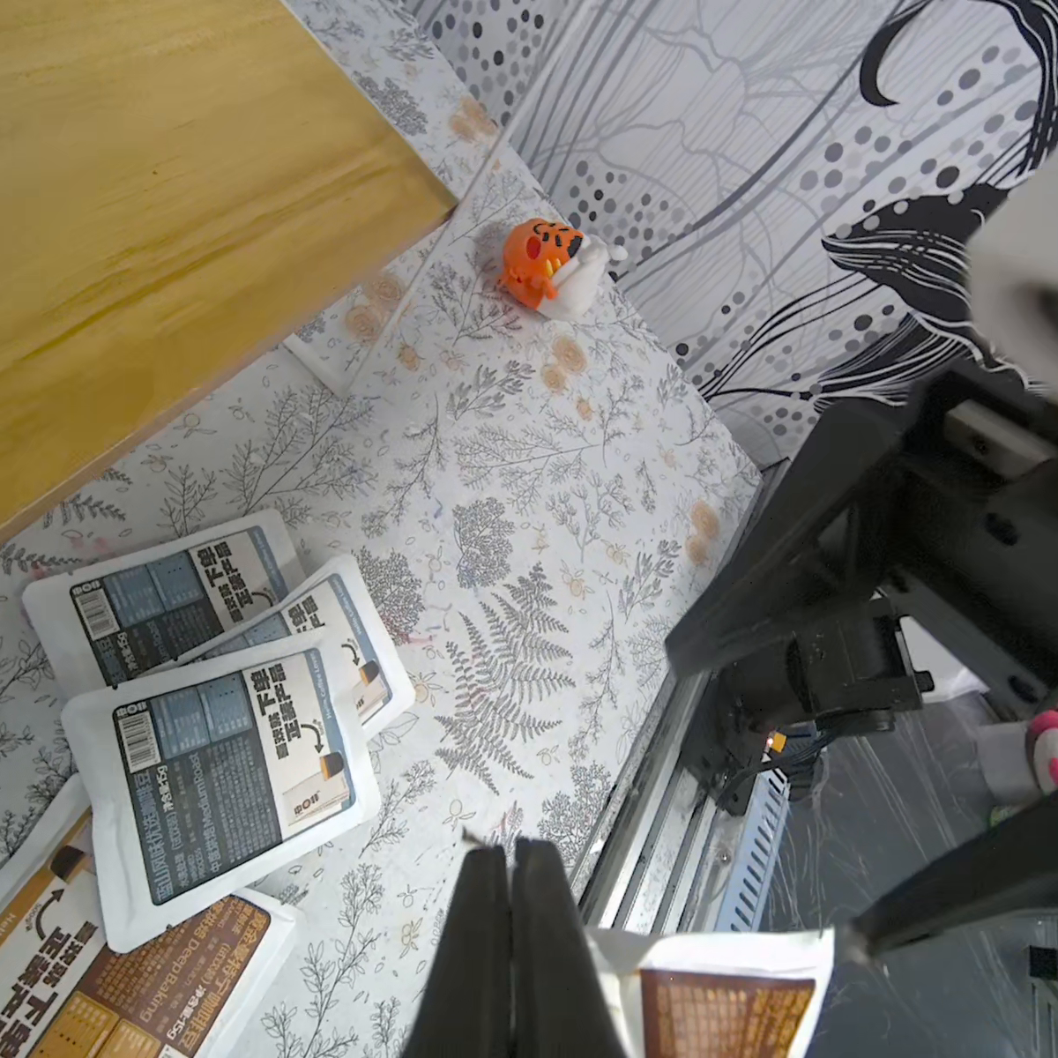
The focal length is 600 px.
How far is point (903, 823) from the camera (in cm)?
59.6
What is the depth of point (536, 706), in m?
0.415
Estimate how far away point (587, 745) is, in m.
0.428
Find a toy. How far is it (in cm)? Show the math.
Position in the image: (554, 258)
Edge pixels: (504, 250), (598, 287)
Size in pixels = √((598 - 504)² + (287 - 250)²) = 101 px
Real size ≈ 8.7 cm
Depth = focal length × real size / size in pixels = 600 × 8.7 / 101 = 51.7 cm
